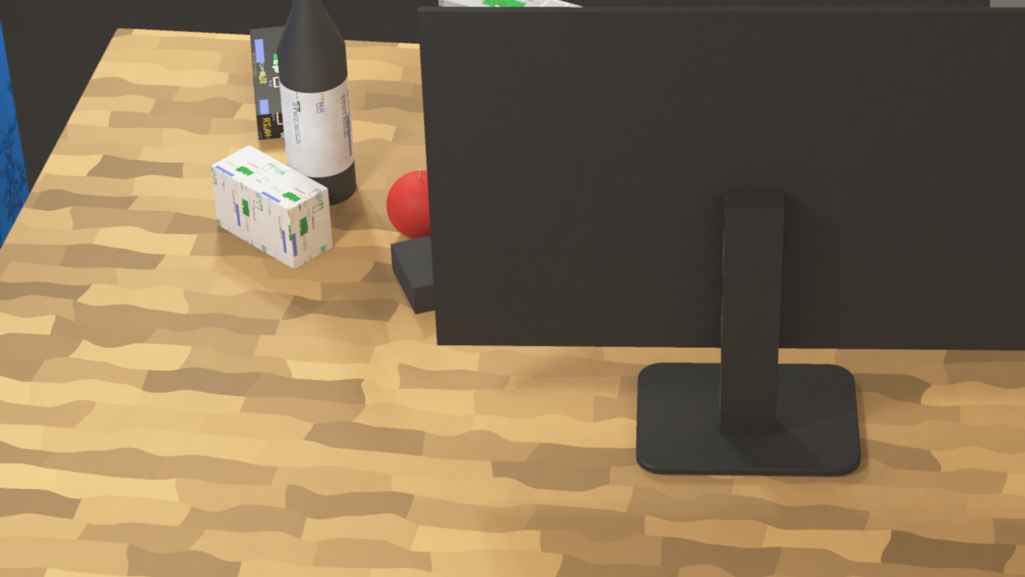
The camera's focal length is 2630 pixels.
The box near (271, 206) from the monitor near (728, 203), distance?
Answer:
60 cm
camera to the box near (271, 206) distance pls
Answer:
284 cm
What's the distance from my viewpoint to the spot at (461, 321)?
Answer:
257 cm
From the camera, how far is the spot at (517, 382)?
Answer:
269 cm
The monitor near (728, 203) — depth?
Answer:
244 cm
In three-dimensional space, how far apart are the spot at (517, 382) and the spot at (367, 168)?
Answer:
44 cm
